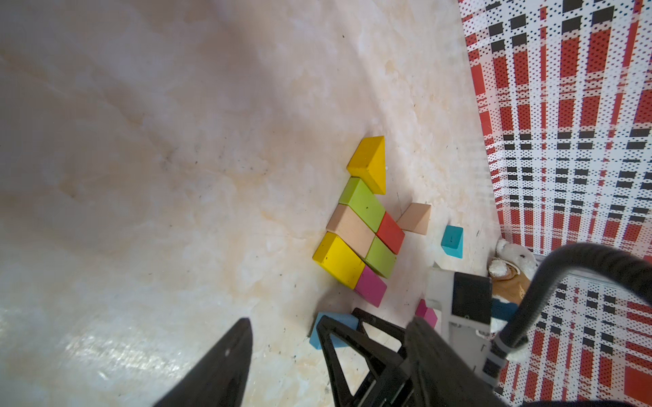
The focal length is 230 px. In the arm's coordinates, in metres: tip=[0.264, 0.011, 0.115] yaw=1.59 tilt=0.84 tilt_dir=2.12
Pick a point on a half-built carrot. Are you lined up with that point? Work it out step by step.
Half-built carrot: pixel (360, 226)
Where the gripper would land if it went straight down: (233, 265)
Gap right in the image ≈ 0.128 m
Gap up in the image ≈ 0.013 m
Image right, in the arm's axes = (cos(yaw), sin(yaw)) = (cos(1.59), sin(1.59)) = (-0.019, 1.000)
Image up, in the arm's axes = (-sin(yaw), cos(yaw)) = (-1.000, -0.019)
Move = gap right × image right + gap up × image up = 0.128 × (-0.019, 1.000) + 0.013 × (-1.000, -0.019) = (-0.015, 0.128) m
New position = tip + move = (0.264, 0.011) + (-0.015, 0.128) = (0.249, 0.139) m
Length of the move = √((-0.015)² + 0.128²) = 0.129 m
Lined up (within 0.02 m)? 0.129 ≥ 0.02, so no
